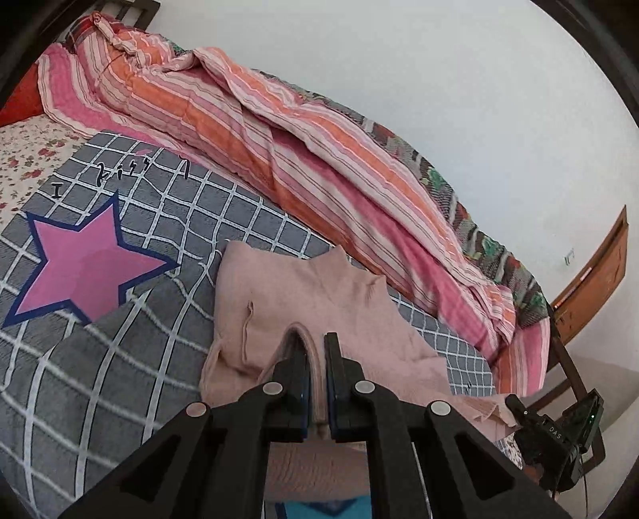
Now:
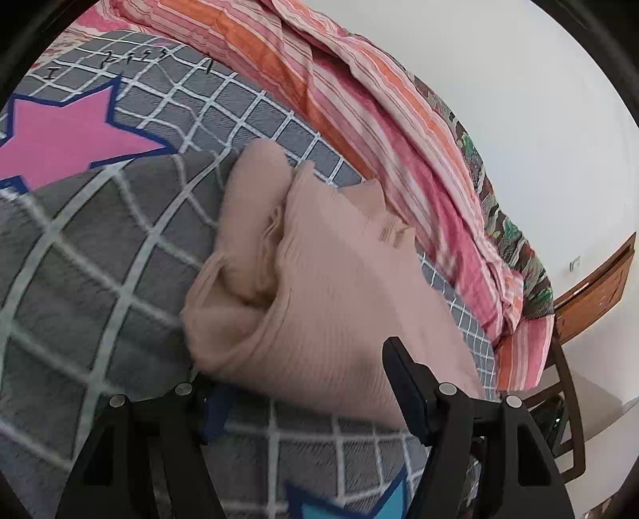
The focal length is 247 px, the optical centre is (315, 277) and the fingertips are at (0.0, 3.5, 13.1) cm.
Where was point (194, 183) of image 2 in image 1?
[193, 291]
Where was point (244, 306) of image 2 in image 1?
[239, 376]
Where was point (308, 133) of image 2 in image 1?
[277, 216]
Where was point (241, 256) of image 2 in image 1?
[232, 340]
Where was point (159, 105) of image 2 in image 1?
[154, 220]
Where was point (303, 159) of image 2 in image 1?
[276, 242]
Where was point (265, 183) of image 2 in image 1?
[243, 278]
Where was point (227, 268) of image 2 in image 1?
[224, 350]
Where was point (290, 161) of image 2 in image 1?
[265, 246]
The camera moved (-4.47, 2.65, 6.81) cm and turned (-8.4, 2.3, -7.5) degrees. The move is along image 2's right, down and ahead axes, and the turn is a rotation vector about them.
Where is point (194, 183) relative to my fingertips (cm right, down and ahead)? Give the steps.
Same point in image 1: (193, 291)
Lens distortion: too large to triangulate
Estimated depth ~ 12.9 cm
Right of the camera ~ -7.4 cm
Down from the camera ~ -5.8 cm
From the fingertips = (right, down, depth) - fingertips = (-7.4, -5.8, 12.9) - (0.0, 3.5, 13.1) = (-7.4, -9.3, -0.2) cm
Between the fingers? no
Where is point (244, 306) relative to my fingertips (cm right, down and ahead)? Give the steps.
Same point in image 1: (239, 376)
Lens distortion: too large to triangulate
Estimated depth ~ 11.5 cm
Right of the camera ~ -3.5 cm
Down from the camera ~ 1.4 cm
From the fingertips = (right, down, depth) - fingertips = (-3.5, 1.4, 11.5) - (0.0, 3.5, 13.1) = (-3.5, -2.1, -1.6) cm
Between the fingers? no
